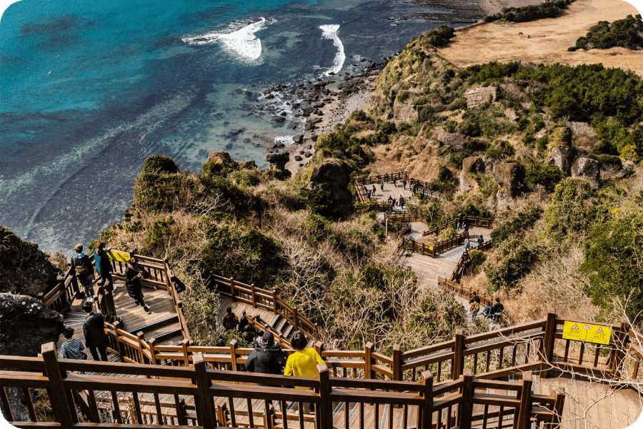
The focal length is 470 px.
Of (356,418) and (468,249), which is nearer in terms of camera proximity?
(356,418)

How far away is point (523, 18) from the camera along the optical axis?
78188 mm

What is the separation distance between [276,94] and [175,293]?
2341 inches

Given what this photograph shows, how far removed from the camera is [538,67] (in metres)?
56.8

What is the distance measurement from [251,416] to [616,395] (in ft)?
23.8

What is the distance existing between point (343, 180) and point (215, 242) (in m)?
21.2

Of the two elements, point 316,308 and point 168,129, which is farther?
point 168,129

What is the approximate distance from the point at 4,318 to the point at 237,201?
56.4ft

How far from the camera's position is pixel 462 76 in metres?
61.2

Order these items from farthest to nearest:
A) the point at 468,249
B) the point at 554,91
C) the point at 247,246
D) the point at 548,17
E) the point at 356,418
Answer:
the point at 548,17 → the point at 554,91 → the point at 468,249 → the point at 247,246 → the point at 356,418

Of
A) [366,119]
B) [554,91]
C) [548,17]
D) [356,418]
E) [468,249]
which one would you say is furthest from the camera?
[548,17]

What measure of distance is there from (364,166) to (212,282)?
132 ft

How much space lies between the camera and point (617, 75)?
1940 inches

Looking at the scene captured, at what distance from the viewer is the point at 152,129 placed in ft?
192

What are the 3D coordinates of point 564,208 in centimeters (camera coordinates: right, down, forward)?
(1362, -34, 2622)

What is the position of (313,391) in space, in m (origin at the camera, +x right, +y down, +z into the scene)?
(-0.10, 2.42, 6.42)

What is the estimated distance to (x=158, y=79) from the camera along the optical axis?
2810 inches

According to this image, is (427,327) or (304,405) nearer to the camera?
(304,405)

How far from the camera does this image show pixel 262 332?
15406 millimetres

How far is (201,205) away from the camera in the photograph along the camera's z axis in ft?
80.5

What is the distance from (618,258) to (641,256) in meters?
0.70

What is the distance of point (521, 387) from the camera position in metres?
7.25

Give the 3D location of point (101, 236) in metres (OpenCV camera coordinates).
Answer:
(-9.94, 0.99, 21.19)
